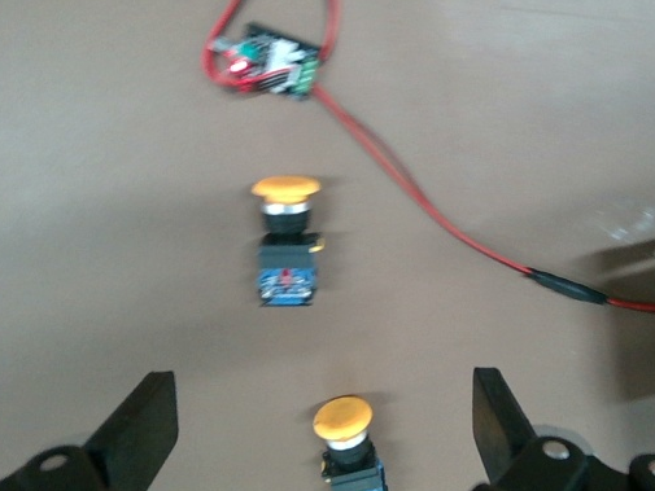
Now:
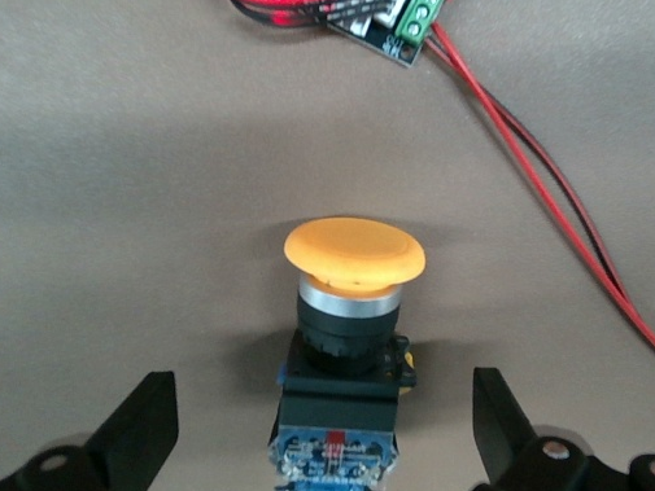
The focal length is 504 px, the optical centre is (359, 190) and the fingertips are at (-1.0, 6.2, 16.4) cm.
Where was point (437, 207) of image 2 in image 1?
[324, 168]
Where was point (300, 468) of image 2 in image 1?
[270, 290]
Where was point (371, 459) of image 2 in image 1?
[305, 283]
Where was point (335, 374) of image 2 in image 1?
[283, 242]
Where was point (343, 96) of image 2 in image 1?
[274, 120]
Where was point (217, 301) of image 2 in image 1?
[223, 225]
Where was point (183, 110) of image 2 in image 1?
[199, 134]
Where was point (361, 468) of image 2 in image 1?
[300, 288]
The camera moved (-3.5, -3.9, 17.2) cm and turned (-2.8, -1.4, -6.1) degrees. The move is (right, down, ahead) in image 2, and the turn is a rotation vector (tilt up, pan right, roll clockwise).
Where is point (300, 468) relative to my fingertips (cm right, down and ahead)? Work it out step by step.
Match in image 1: (270, 290)
Lens distortion: small
With the camera's turn undone = (270, 290) rotated by (2.8, 1.4, 6.1) degrees = (275, 255)
Shift in y = 255 - 468 = -213 px
Pixels from centre = 255 - 190 = 65 px
Depth = (focal length * move down - pixels from centre * move ahead) / shift = (504 * (-3.9) - 65 * 17.2) / (-213) = (-1965.6 - 1118) / (-213) = -3083.6 / (-213) = 14.5 cm
Right of the camera = (x - centre x) * depth / focal length = (300 - 359) * 14.5 / 504 = -1.7 cm
Down from the camera = (y - centre y) * depth / focal length = (468 - 190) * 14.5 / 504 = 8.0 cm
Offset = (right, down, depth) - fingertips = (-1.7, 8.0, 14.5) - (-1.0, 6.2, 16.4) = (-0.7, 1.8, -1.9) cm
Between the fingers? maybe
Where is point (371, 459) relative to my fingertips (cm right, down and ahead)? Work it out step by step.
Match in image 1: (305, 283)
Lens distortion: small
With the camera's turn undone = (305, 283) rotated by (2.8, 1.4, 6.1) degrees = (310, 252)
Shift in y = 252 - 459 = -207 px
Pixels from centre = 252 - 190 = 62 px
Depth = (focal length * move down - pixels from centre * move ahead) / shift = (504 * (-3.9) - 62 * 17.2) / (-207) = (-1965.6 - 1066.4) / (-207) = -3032 / (-207) = 14.6 cm
Right of the camera = (x - centre x) * depth / focal length = (371 - 359) * 14.6 / 504 = 0.3 cm
Down from the camera = (y - centre y) * depth / focal length = (459 - 190) * 14.6 / 504 = 7.8 cm
Offset = (right, down, depth) - fingertips = (0.3, 7.8, 14.6) - (-1.0, 6.2, 16.4) = (1.3, 1.6, -1.8) cm
Between the fingers? maybe
